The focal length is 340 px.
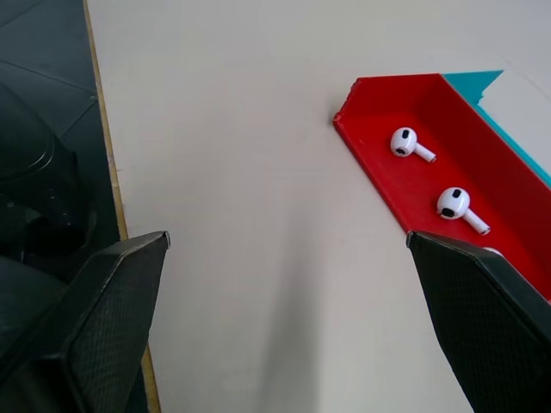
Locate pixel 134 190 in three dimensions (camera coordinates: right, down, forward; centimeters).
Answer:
(-7.0, -0.8, 17.4)

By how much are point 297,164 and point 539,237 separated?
0.152 m

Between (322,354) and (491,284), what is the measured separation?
10.3cm

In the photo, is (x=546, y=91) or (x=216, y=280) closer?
(x=216, y=280)

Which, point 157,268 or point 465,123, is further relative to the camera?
point 465,123

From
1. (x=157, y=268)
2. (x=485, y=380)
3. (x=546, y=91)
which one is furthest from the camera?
(x=546, y=91)

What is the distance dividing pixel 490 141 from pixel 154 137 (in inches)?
8.25

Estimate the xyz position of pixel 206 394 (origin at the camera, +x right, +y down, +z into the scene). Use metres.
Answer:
(-0.025, 0.074, 0.131)

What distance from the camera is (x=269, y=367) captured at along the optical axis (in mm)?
145

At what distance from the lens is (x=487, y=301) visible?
6.6cm

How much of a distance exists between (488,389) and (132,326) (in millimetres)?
74

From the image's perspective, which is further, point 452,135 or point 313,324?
point 452,135

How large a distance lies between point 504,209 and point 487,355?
0.615 feet

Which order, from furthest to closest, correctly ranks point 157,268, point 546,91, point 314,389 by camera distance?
point 546,91, point 314,389, point 157,268

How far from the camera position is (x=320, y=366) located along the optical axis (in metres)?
0.150

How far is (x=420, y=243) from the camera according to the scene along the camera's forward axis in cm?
9.7

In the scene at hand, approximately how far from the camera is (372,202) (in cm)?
21.2

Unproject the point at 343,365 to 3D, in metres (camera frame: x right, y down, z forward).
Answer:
(0.033, 0.072, 0.152)

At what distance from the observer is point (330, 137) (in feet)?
0.764

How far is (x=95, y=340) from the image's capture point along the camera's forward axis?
5.9 centimetres

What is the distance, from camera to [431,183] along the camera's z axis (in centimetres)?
22.8

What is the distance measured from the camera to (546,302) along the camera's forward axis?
0.062 metres
